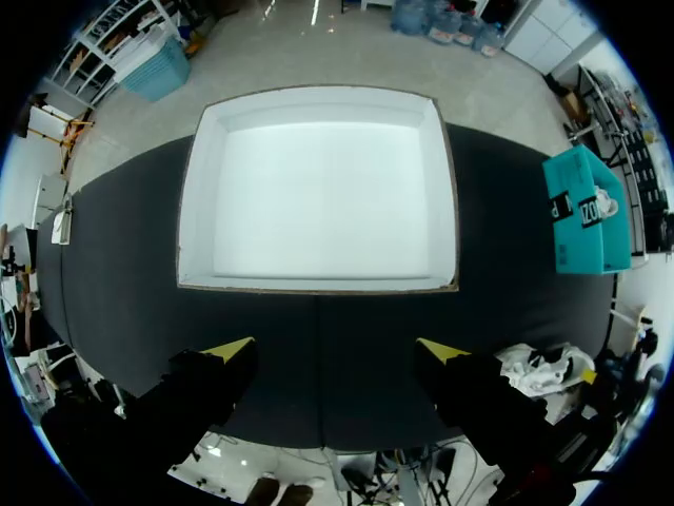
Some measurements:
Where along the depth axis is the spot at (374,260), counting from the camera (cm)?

34.9cm

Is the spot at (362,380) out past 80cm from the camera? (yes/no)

no

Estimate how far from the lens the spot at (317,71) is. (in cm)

37.4cm

